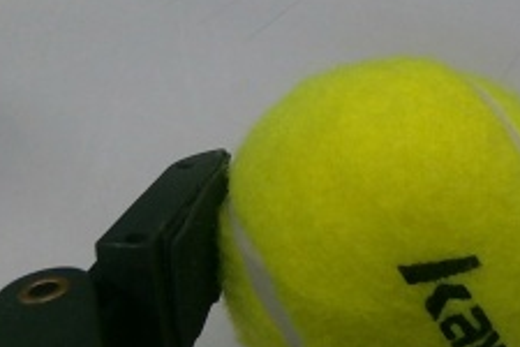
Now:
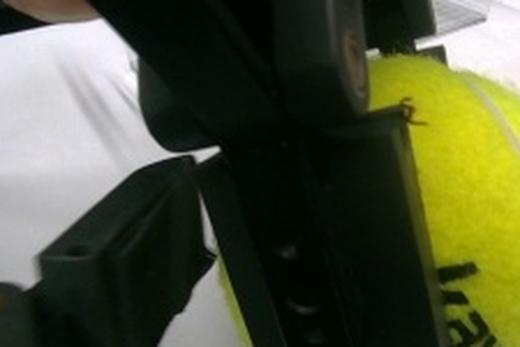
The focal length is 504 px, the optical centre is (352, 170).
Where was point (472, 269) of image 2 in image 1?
moved
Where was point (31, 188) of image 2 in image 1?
out of view
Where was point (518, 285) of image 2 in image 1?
moved
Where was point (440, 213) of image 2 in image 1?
moved
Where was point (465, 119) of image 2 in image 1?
moved
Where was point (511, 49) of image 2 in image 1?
out of view
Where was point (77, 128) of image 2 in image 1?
out of view
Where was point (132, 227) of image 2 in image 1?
on the gripper
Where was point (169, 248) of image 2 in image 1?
on the gripper
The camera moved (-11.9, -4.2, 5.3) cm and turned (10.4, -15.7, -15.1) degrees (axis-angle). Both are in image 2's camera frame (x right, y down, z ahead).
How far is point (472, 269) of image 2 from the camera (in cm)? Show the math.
In image 1: it moved, so can't triangulate
Estimated depth ≈ 7.1 cm
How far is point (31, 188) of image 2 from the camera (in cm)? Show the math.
In image 1: out of view, so can't triangulate
Estimated depth ≈ 22.5 cm
